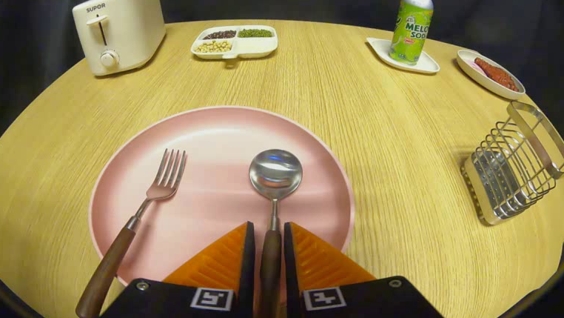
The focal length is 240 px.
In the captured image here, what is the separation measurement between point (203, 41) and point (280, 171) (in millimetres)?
345

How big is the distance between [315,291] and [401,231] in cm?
13.2

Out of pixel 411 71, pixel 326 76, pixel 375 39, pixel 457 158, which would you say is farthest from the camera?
pixel 375 39

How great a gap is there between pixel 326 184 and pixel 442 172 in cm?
13.5

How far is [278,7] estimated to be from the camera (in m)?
0.569

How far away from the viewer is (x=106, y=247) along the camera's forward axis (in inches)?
5.06

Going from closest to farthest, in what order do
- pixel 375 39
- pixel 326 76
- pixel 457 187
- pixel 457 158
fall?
pixel 457 187 → pixel 457 158 → pixel 326 76 → pixel 375 39

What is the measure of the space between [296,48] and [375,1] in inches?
15.19

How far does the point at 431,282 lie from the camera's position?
141 millimetres

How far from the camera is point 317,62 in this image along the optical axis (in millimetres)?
367

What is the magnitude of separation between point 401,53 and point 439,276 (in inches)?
16.02

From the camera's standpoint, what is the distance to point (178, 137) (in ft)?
0.720

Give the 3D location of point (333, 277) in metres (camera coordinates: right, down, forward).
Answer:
(0.023, 0.060, 0.093)

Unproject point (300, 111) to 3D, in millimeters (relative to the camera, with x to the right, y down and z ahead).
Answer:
(21, -62, 276)

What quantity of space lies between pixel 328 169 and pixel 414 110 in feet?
0.618

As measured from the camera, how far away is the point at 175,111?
0.867 ft

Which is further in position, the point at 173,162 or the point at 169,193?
the point at 173,162

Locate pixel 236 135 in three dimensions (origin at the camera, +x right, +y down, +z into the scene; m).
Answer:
(-0.044, -0.026, 0.233)

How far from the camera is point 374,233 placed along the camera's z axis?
176 millimetres

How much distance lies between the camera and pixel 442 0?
46.3cm

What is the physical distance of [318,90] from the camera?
1.010 ft

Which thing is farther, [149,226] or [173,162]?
[173,162]

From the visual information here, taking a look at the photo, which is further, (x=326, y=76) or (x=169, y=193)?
(x=326, y=76)
